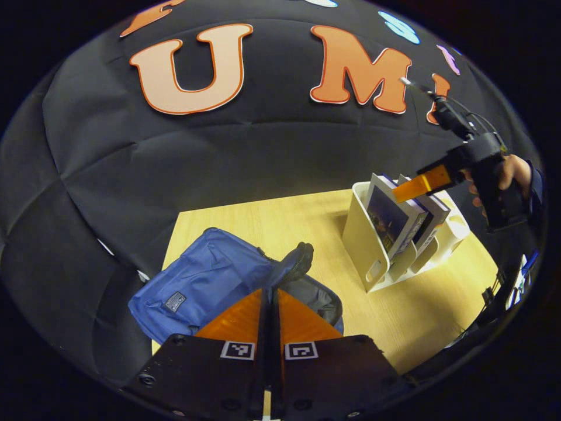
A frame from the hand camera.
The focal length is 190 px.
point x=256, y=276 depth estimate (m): 0.363
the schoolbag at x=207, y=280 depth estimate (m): 0.335
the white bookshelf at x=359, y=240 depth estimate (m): 0.419
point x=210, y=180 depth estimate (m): 0.575
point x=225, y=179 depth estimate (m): 0.586
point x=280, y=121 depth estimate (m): 0.454
